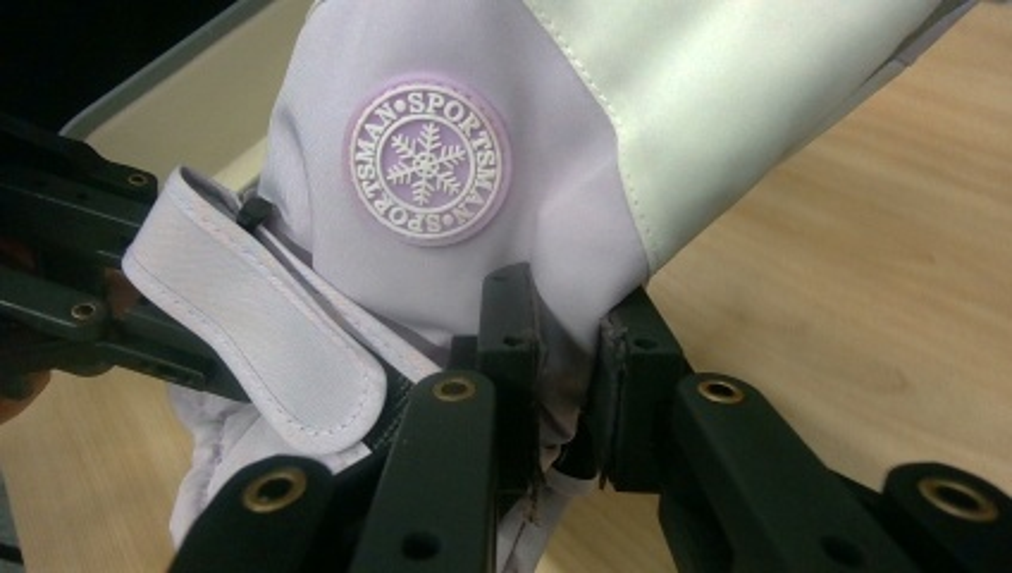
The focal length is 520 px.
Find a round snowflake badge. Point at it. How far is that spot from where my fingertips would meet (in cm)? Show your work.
Where the fingertips would meet: at (546, 316), depth ≈ 11.2 cm
Round snowflake badge: at (426, 142), depth ≈ 8.4 cm
Ahead = object depth − fingertip depth = 8.4 − 11.2 = -2.8 cm
Right of the fingertips ≈ -2.2 cm
Down from the fingertips ≈ -3.0 cm
Total distance = √(ahead² + right² + down²) = √((-2.8)² + (-2.2)² + (-3.0)²) = 4.7 cm
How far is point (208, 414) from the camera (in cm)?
13.4
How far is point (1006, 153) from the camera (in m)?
0.254
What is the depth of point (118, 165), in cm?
16.2
